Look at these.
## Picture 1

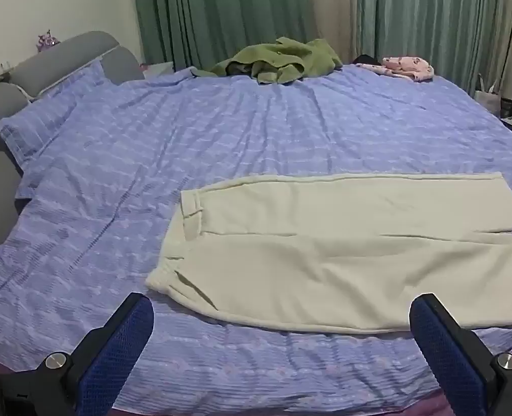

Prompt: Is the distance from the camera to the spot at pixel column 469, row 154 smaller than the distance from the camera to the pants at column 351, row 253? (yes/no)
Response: No

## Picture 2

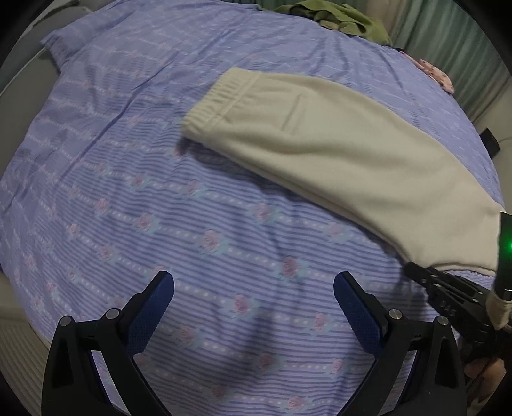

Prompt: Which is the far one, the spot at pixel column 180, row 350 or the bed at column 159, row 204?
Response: The bed at column 159, row 204

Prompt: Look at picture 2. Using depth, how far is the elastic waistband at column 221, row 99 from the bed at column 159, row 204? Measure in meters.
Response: Approx. 0.149 metres

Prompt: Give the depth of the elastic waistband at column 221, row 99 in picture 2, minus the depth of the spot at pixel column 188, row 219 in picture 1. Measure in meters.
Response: -0.491 metres

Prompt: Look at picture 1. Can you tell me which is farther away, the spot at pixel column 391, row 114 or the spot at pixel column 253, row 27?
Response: The spot at pixel column 253, row 27

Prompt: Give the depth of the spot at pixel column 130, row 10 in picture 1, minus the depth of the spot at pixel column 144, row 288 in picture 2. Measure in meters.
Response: 1.898 metres

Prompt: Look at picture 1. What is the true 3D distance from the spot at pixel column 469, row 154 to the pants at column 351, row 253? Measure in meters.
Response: Approx. 0.637 metres

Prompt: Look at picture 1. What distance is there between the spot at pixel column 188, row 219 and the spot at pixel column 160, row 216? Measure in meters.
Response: Approx. 0.089 metres

